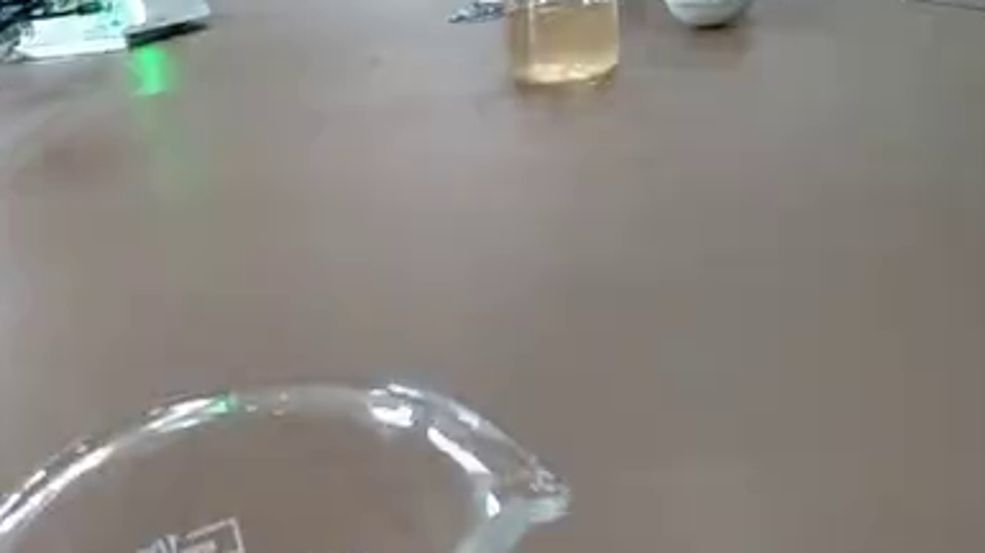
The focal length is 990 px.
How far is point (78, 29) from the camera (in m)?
1.09
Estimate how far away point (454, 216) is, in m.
0.41
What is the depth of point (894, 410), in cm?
23.4
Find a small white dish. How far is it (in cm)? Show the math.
Position in the image: (712, 3)
Edges: (666, 6), (751, 2)
Span in pixels = √((751 − 666)² + (6 − 2)²) = 85 px
Actual span ≈ 5.6 cm
Depth = focal length × actual span ÷ span in pixels = 990 × 5.6 ÷ 85 = 65.2 cm
